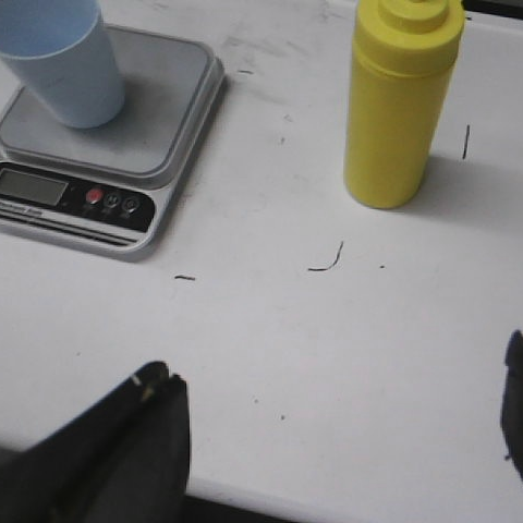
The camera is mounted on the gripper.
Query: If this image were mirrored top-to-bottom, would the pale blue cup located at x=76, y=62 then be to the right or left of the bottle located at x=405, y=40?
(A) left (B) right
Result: A
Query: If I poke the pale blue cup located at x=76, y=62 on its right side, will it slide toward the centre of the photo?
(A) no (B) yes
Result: A
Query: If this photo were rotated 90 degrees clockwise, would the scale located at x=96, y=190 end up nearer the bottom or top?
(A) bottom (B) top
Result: B
